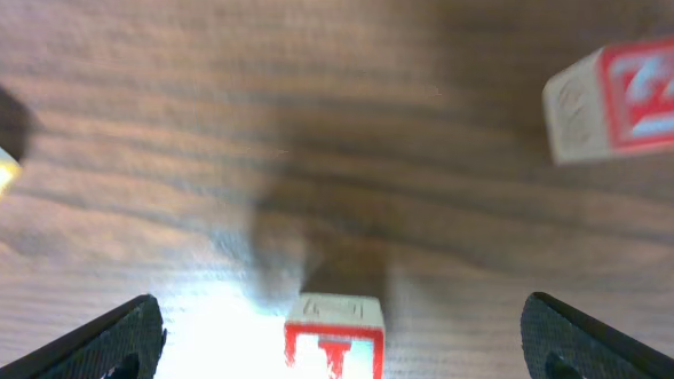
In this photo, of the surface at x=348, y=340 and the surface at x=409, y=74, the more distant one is the surface at x=409, y=74.
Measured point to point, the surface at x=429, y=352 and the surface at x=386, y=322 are 2 cm apart.
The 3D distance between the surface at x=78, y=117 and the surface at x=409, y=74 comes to 13 cm.
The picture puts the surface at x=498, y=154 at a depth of 14 cm.
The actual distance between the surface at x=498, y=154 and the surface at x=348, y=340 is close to 8 cm.
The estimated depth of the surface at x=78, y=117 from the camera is 14 cm.
